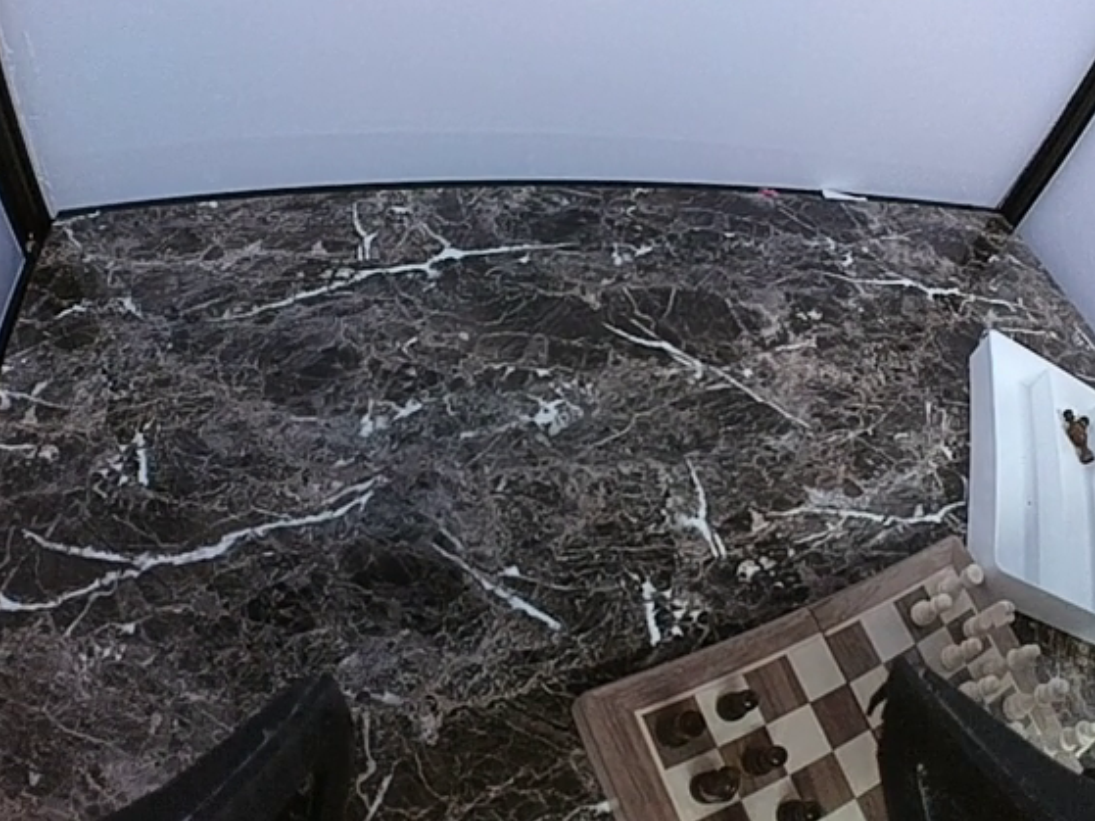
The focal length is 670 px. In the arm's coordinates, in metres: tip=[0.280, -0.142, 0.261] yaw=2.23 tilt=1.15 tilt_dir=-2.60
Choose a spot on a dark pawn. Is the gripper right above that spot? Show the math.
Dark pawn: pixel (715, 784)
Where the gripper would land: (488, 805)
Error right in the image ~ 0.101 m
Error up in the image ~ 0.009 m
Image right, in the arm's axes = (cos(yaw), sin(yaw)) = (cos(2.23), sin(2.23)) = (-0.612, 0.790)
Image up, in the arm's axes = (-sin(yaw), cos(yaw)) = (-0.790, -0.612)
Move = error right * image right + error up * image up = 0.101 * (-0.612, 0.790) + 0.009 * (-0.790, -0.612) = (-0.069, 0.074) m
Goal = tip + move = (0.280, -0.142) + (-0.069, 0.074) = (0.211, -0.068) m
Distance to move = sqrt((-0.069)**2 + 0.074**2) = 0.101 m
Lined up (within 0.02 m)? 0.101 >= 0.02, so no
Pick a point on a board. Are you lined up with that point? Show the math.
Board: pixel (815, 663)
Where the gripper would land: (488, 805)
Error right in the image ~ 0.172 m
Error up in the image ~ 0.075 m
Image right, in the arm's axes = (cos(yaw), sin(yaw)) = (cos(2.23), sin(2.23)) = (-0.612, 0.790)
Image up, in the arm's axes = (-sin(yaw), cos(yaw)) = (-0.790, -0.612)
Move = error right * image right + error up * image up = 0.172 * (-0.612, 0.790) + 0.075 * (-0.790, -0.612) = (-0.165, 0.090) m
Goal = tip + move = (0.280, -0.142) + (-0.165, 0.090) = (0.115, -0.052) m
Distance to move = sqrt((-0.165)**2 + 0.090**2) = 0.188 m
Lined up (within 0.02 m)? 0.188 >= 0.02, so no
